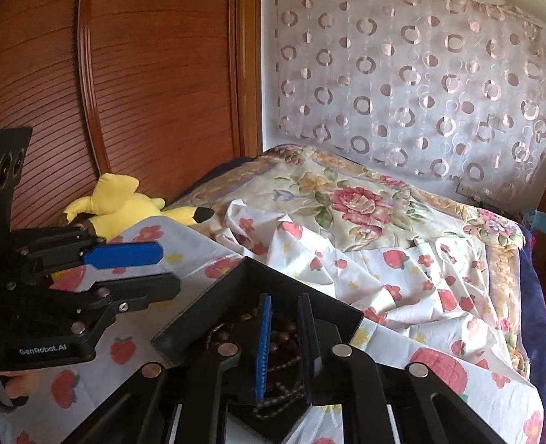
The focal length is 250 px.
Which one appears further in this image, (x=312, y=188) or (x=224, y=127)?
(x=224, y=127)

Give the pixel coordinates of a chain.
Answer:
[282,372]

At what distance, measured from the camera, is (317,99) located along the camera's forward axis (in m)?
1.811

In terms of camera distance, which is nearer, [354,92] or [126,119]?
[126,119]

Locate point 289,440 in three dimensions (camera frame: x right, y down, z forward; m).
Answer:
(0.011, 0.176, 0.142)

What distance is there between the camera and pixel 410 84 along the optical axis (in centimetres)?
134.4

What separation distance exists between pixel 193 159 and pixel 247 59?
124.9 centimetres

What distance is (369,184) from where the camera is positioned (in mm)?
1079

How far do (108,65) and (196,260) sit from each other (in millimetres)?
758

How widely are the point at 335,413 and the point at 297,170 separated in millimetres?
1035

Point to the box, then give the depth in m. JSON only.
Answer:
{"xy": [253, 287], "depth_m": 0.245}

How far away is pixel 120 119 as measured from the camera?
27.22 inches

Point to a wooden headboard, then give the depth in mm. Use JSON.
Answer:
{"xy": [145, 90], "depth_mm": 724}

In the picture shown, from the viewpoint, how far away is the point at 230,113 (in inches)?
45.16

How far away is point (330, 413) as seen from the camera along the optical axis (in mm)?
160

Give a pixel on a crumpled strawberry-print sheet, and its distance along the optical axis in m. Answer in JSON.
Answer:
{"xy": [366, 267], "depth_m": 0.655}

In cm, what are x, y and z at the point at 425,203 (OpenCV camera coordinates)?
(66.5, -9.2, 94.4)

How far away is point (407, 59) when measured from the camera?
4.115 feet

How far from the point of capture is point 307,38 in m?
1.557

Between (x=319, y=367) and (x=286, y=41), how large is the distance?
220.7cm

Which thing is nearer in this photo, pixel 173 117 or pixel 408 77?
pixel 173 117
